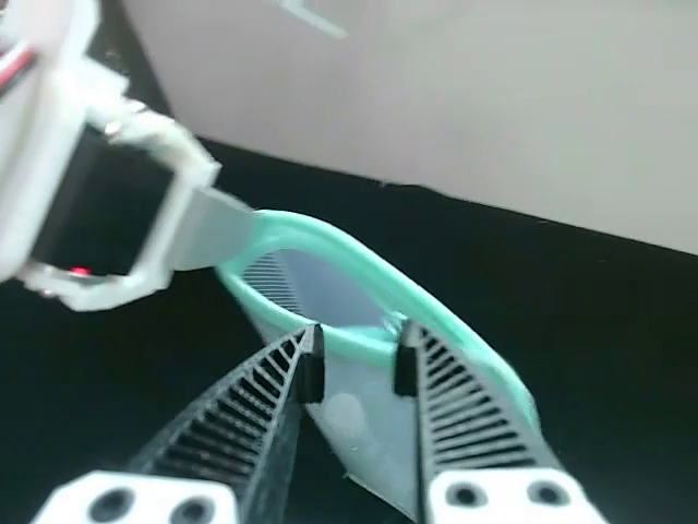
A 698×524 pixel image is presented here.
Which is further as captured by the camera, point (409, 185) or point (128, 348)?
point (409, 185)

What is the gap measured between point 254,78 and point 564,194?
1.258 ft

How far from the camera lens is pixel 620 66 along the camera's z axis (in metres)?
0.367

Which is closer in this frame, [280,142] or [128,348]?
[128,348]

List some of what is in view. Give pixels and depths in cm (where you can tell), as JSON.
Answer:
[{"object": "teal band", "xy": [359, 269]}, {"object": "pale wall", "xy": [492, 110], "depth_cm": 44.9}]

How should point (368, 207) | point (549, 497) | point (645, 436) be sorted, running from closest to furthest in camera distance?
point (549, 497)
point (645, 436)
point (368, 207)

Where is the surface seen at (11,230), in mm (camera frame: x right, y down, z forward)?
(-93, -8, 130)

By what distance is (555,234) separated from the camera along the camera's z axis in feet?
1.542

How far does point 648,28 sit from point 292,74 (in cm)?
35.7

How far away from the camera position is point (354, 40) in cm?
48.3

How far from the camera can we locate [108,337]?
46.4cm

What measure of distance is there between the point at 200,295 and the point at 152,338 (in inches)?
2.39

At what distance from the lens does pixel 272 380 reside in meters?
0.110

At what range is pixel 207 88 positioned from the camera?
2.178 ft

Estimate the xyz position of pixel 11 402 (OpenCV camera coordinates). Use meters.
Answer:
(-0.302, 0.121, 0.424)

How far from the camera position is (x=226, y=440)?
91mm

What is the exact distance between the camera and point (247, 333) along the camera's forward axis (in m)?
0.441

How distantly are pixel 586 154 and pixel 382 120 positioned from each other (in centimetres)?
20.8
